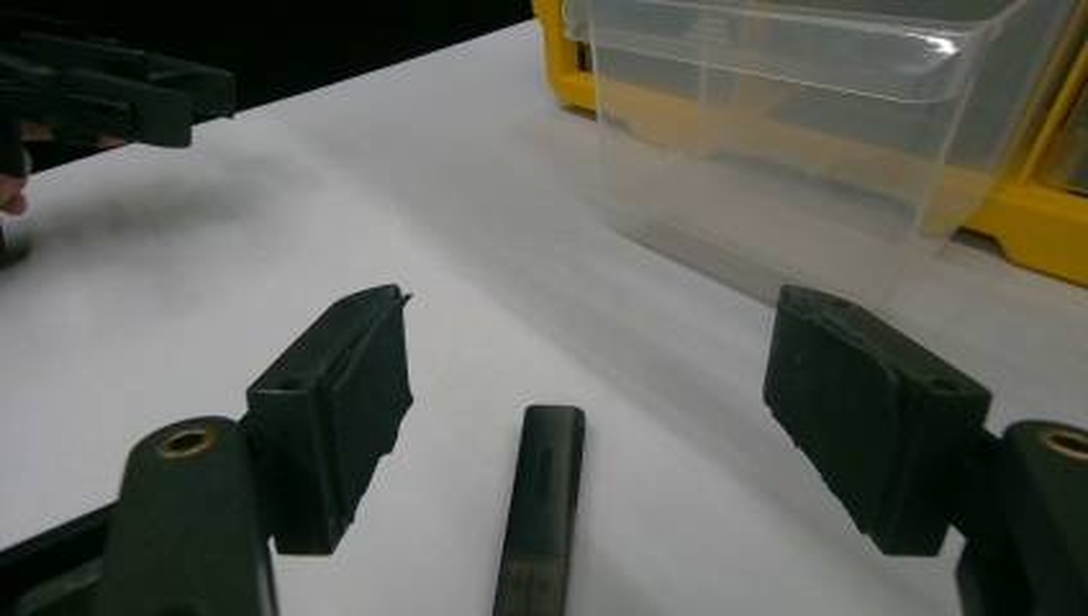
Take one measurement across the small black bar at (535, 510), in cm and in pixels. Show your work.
Actual size ≈ 1.7 cm
Endpoints: (509, 507), (575, 515)
Size in pixels = √((575 − 509)² + (515 − 507)²) = 66 px
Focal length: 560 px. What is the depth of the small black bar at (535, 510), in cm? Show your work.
Distance from the camera = focal length × actual size ÷ size in pixels = 560 × 1.7 ÷ 66 = 14.4 cm
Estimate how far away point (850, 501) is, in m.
0.08
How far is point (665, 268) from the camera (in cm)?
22.9
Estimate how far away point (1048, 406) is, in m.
0.16
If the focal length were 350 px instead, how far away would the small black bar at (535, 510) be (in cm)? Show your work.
Distance from the camera = focal length × actual size ÷ size in pixels = 350 × 1.7 ÷ 66 = 9.0 cm
